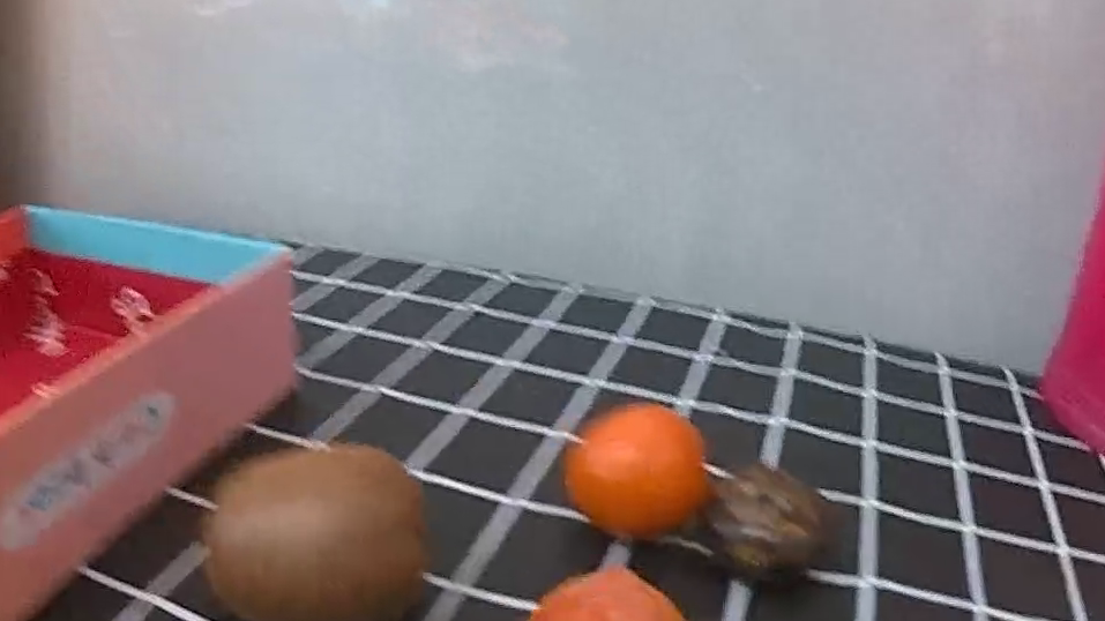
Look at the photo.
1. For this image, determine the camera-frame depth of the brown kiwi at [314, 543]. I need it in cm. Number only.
20.1
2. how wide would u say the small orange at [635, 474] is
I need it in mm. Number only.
44
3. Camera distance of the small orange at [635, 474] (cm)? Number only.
25.6
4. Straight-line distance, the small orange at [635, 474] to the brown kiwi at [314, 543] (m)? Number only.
0.098
